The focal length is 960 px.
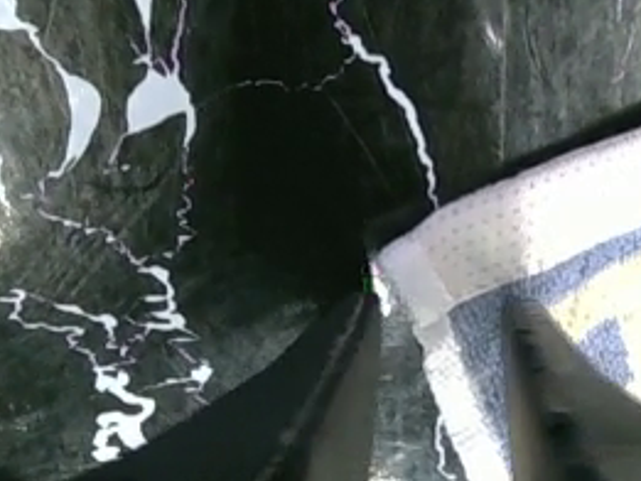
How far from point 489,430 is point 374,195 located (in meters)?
0.046

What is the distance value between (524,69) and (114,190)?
6.1 centimetres

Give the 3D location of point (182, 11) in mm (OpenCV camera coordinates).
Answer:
(-18, -30, 128)

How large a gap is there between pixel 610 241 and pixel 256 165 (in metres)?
0.056

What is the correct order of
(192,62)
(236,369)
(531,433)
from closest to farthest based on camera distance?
(531,433) < (192,62) < (236,369)

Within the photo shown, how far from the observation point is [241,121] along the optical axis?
0.446 ft

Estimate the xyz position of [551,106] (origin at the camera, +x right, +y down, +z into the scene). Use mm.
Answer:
(34, -20, 139)

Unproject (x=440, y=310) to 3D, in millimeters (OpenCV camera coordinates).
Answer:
(19, 11, 148)

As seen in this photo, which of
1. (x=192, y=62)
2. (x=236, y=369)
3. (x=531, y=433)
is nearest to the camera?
(x=531, y=433)

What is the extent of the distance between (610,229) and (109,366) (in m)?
0.080

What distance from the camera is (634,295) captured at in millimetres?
152

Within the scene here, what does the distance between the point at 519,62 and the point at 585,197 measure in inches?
0.91

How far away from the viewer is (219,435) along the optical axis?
90 mm

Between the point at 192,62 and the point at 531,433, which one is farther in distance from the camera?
the point at 192,62

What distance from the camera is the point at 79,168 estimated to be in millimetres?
137

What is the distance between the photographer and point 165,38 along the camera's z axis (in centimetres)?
12.9

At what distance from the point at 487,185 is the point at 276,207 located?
3.2 cm

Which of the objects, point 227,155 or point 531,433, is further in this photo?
point 227,155

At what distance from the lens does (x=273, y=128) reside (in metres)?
0.137

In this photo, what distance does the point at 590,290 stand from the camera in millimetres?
151

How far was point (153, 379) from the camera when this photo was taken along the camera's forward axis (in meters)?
0.155

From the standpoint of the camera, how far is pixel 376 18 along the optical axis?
0.130m
